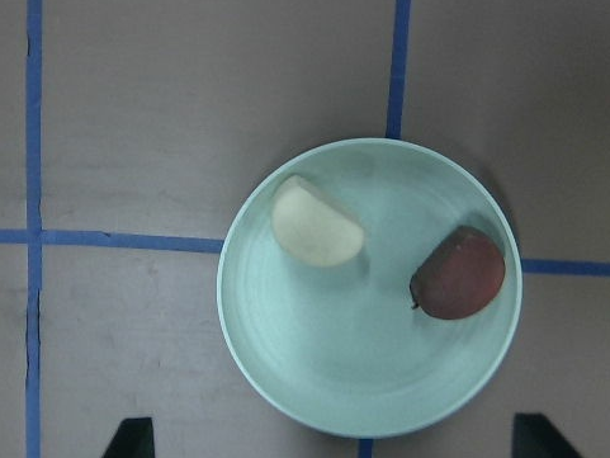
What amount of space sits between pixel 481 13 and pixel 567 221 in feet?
0.501

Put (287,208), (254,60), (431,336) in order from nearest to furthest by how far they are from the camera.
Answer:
1. (287,208)
2. (254,60)
3. (431,336)

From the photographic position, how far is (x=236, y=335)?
0.396m

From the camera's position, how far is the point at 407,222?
1.327 ft

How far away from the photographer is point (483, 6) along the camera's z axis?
0.385m

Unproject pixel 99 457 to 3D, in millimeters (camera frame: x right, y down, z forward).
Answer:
(-151, 168, 429)

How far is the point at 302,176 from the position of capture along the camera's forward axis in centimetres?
38.7

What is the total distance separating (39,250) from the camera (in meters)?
0.403

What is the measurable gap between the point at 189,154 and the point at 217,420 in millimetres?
193

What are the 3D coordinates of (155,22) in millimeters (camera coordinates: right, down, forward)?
(-99, -136, 381)

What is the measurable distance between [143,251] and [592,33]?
1.099ft

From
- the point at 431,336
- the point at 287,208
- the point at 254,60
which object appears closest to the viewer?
the point at 287,208

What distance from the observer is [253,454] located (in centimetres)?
43.2

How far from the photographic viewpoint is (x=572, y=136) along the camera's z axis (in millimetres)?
400

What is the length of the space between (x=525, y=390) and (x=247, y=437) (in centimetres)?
20.3

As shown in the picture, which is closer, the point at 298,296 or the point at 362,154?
the point at 362,154

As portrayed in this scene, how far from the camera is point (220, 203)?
1.318 ft

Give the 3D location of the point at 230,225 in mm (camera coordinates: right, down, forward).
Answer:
(-52, -3, 404)

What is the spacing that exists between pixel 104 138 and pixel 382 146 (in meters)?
0.186

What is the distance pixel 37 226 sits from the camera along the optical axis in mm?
401

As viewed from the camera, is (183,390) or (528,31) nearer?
(528,31)

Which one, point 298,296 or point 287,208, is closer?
point 287,208

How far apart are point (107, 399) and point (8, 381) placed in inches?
2.85
